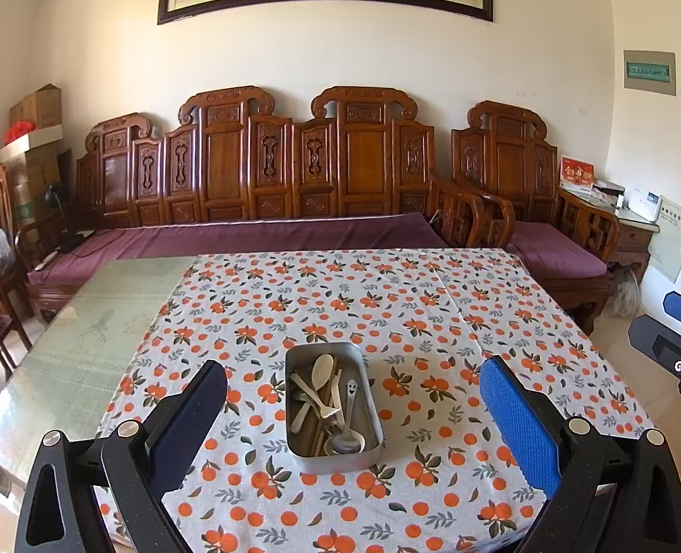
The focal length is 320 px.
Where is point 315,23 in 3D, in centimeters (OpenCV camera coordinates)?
(-14.1, -125.2, 119.5)

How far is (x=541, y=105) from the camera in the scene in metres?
1.363

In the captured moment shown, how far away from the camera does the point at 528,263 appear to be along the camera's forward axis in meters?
1.065

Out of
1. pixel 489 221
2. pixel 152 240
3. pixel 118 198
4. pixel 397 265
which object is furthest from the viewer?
pixel 118 198

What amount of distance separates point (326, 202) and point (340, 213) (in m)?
0.089

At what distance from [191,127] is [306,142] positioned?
624mm

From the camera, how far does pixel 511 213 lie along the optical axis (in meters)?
0.998

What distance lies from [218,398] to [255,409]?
0.394 m

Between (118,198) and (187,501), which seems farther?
(118,198)

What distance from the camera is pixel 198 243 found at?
4.138 ft

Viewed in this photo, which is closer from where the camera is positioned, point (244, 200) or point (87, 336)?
point (87, 336)

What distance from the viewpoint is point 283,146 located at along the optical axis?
143.2 cm

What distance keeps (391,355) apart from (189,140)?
1.478 metres

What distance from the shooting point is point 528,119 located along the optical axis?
1.377 meters

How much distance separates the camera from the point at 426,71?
1322 mm

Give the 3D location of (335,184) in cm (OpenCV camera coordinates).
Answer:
(-2.7, -44.4, 149.0)

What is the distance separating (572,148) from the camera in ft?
4.806
